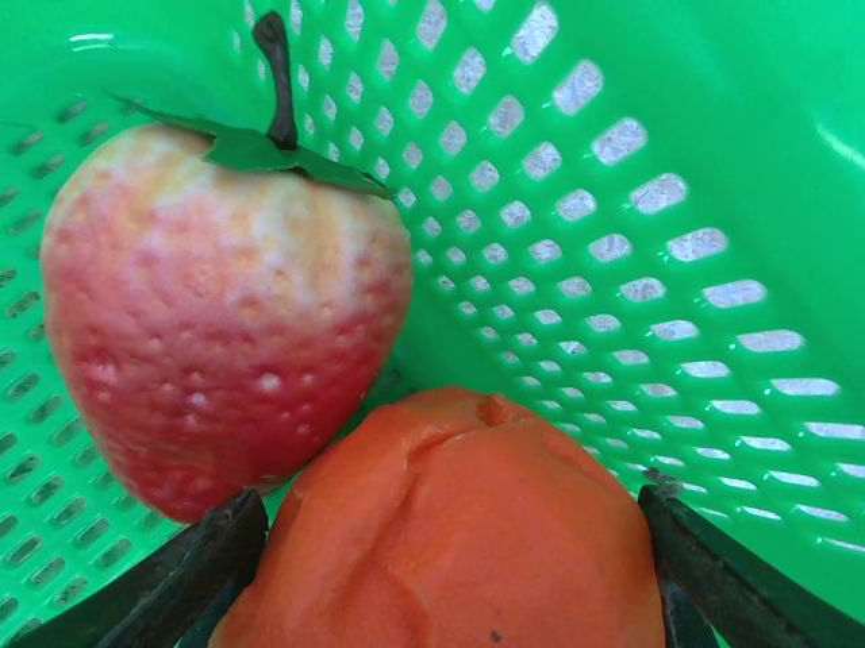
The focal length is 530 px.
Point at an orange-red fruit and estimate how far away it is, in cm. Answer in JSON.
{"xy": [457, 525], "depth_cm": 7.1}
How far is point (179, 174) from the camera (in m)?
0.073
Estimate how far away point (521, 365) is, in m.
0.133
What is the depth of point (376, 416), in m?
0.086
